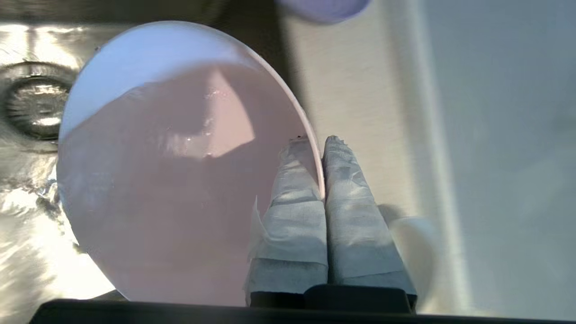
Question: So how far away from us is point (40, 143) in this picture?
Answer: ~15.4 in

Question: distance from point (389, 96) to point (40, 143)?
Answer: ~19.1 in

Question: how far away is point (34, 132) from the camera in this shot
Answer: ~15.4 in

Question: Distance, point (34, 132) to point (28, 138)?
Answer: ~0.4 in

